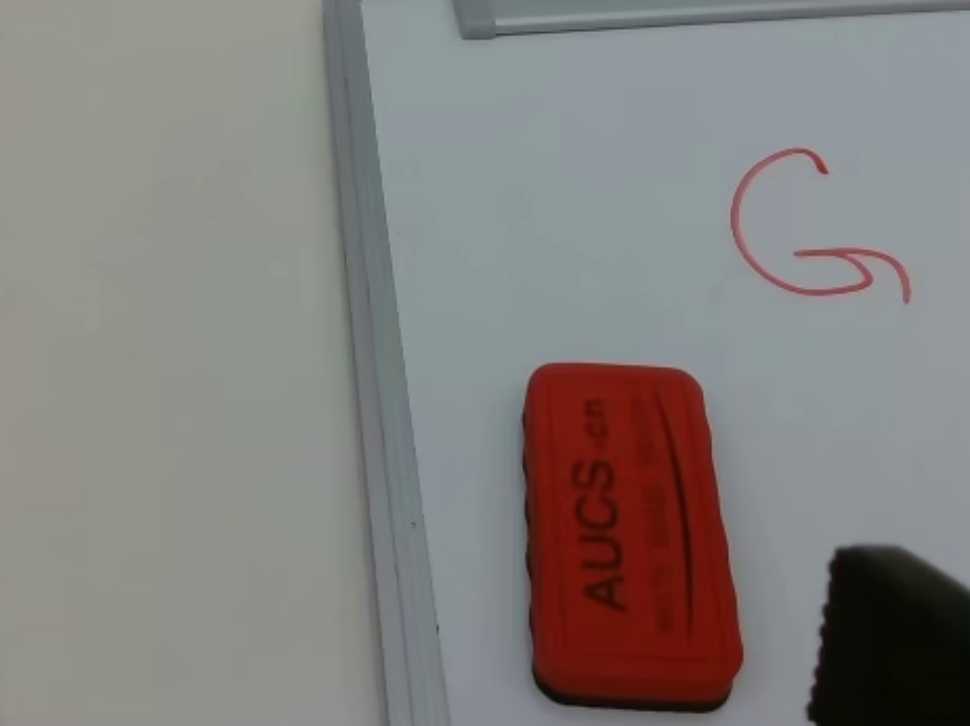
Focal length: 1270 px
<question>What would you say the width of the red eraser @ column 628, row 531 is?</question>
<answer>5.7 cm</answer>
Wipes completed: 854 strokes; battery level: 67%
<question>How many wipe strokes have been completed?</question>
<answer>854 strokes have been completed.</answer>
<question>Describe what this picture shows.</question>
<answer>A red whiteboard eraser marked AUCS rests on a grey-framed whiteboard with a letter G drawn in red, next to a plain pale surface, and a dark gripper part shows at the lower right.</answer>
